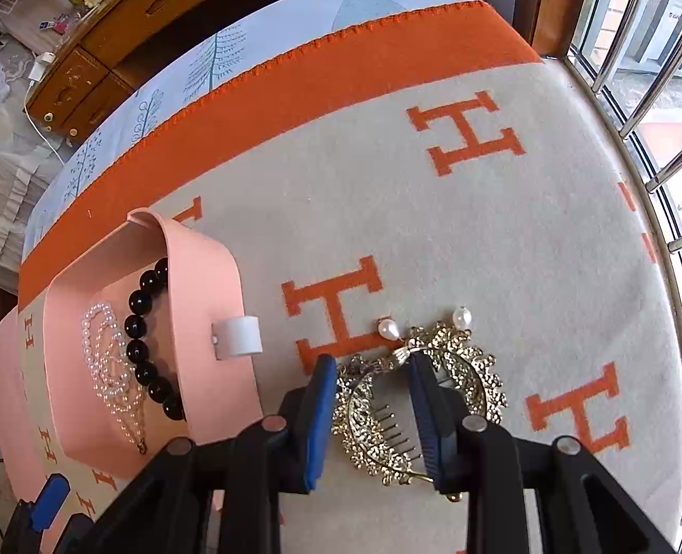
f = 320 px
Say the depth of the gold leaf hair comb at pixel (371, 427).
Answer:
124 millimeters
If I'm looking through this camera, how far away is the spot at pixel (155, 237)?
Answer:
153 millimeters
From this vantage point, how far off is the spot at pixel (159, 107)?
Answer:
229 millimeters
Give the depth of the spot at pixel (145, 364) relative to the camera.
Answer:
159 millimeters
